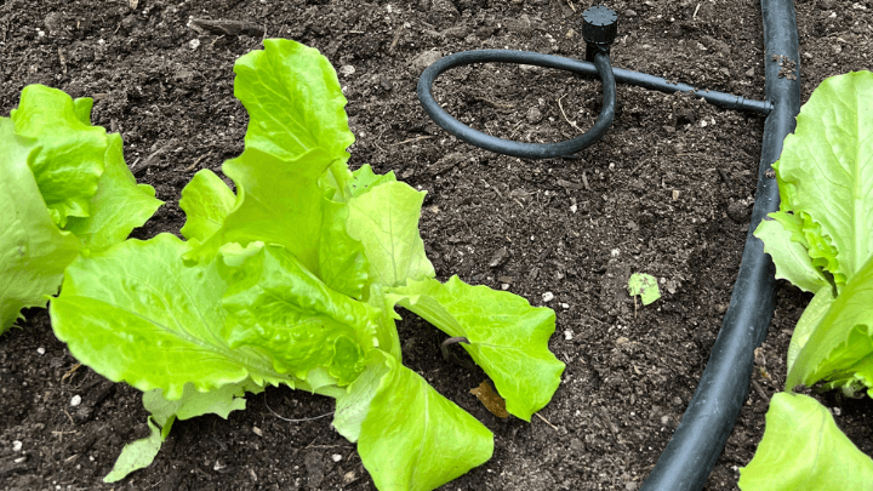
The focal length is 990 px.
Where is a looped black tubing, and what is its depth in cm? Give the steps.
Pixel: (568, 66)
Edge pixels: (417, 97), (771, 104)
Span in the image = sqrt((771 - 417)^2 + (104 - 97)^2) = 354 px
True span: about 21.2 cm
Depth = focal length * true span / span in the image = 990 * 21.2 / 354 = 59.3 cm
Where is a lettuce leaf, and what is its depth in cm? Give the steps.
Pixel: (154, 319)
Edge pixels: (64, 280), (292, 382)
Span in the image = sqrt((292 - 64)^2 + (382 - 280)^2) = 250 px
True span: about 11.4 cm
Depth = focal length * true span / span in the image = 990 * 11.4 / 250 = 45.1 cm
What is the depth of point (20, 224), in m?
0.47
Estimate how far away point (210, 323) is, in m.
0.47
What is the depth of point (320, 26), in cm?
65.5
